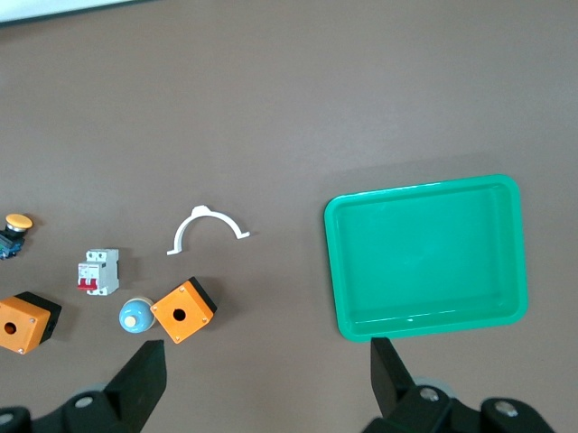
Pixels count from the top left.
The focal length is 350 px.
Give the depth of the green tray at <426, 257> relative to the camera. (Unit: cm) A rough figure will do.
63 centimeters
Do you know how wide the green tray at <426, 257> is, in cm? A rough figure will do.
33 centimeters
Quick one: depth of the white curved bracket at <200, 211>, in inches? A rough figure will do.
24 inches
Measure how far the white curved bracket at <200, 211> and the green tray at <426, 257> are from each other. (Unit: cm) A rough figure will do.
41 centimeters
